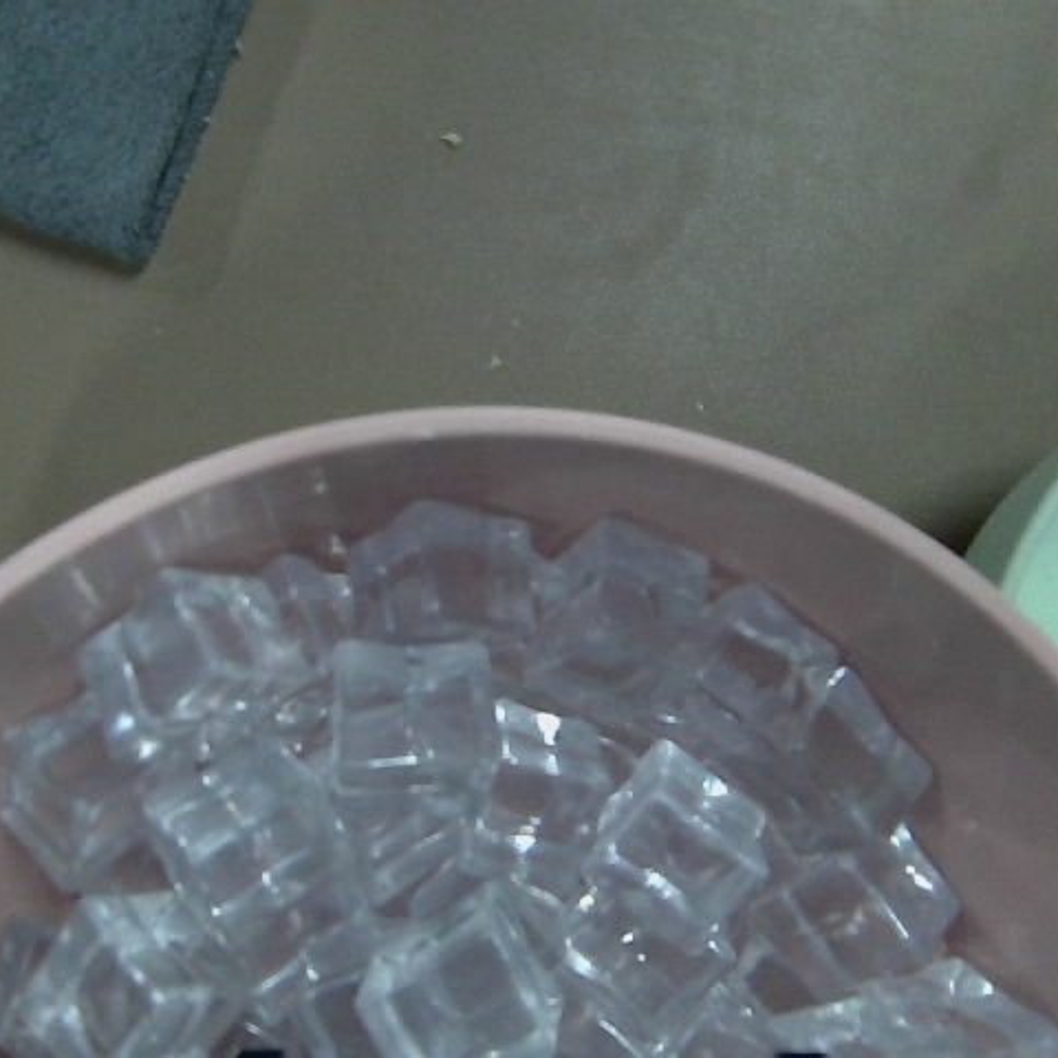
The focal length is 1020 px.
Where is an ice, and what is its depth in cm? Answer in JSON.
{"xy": [675, 836], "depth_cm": 16.4}
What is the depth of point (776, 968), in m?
0.16
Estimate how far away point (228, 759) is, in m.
0.16
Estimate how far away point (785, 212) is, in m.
0.23
